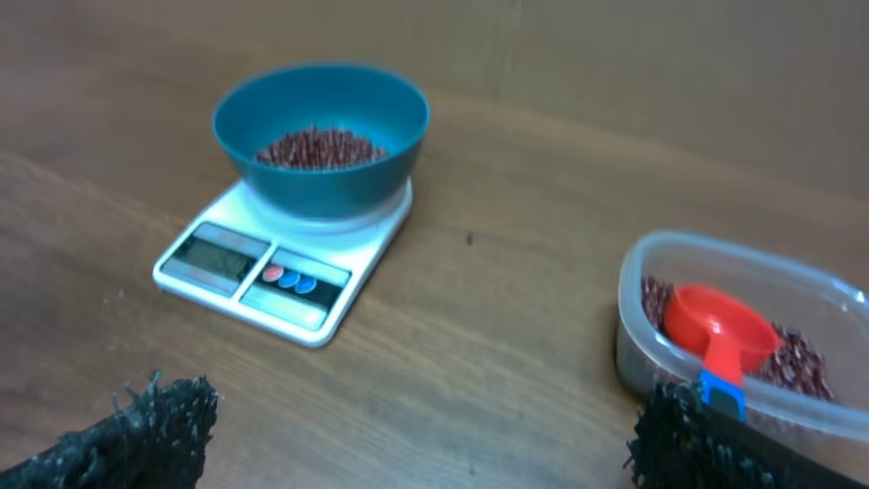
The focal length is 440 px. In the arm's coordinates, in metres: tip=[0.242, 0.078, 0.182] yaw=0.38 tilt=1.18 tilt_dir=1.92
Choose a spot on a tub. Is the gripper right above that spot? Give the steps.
Tub: at (638, 338)
Going straight down, the gripper lands: below the picture
Error right in the picture ≈ 0.133 m
Error up in the picture ≈ 0.098 m
Picture right, in the arm's axes = (cos(yaw), sin(yaw)) = (cos(0.38), sin(0.38)) = (0.929, 0.371)
Picture up, in the arm's axes = (-sin(yaw), cos(yaw)) = (-0.371, 0.929)
Move = error right * picture right + error up * picture up = 0.133 * (0.929, 0.371) + 0.098 * (-0.371, 0.929) = (0.087, 0.140) m
Goal = tip + move = (0.242, 0.078) + (0.087, 0.140) = (0.329, 0.218) m
Distance to move = sqrt(0.087^2 + 0.140^2) = 0.165 m
Lined up (within 0.02 m)? 0.165 >= 0.02, so no
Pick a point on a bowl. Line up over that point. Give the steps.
Bowl: at (326, 184)
Going straight down, the gripper lands: below the picture
Error right in the picture ≈ -0.063 m
Error up in the picture ≈ 0.194 m
Picture right, in the arm's axes = (cos(yaw), sin(yaw)) = (cos(0.38), sin(0.38)) = (0.929, 0.371)
Picture up, in the arm's axes = (-sin(yaw), cos(yaw)) = (-0.371, 0.929)
Move = error right * picture right + error up * picture up = -0.063 * (0.929, 0.371) + 0.194 * (-0.371, 0.929) = (-0.131, 0.157) m
Goal = tip + move = (0.242, 0.078) + (-0.131, 0.157) = (0.111, 0.235) m
Distance to move = sqrt((-0.131)^2 + 0.157^2) = 0.204 m
Lined up to begin with (within 0.02 m)? 0.204 >= 0.02, so no
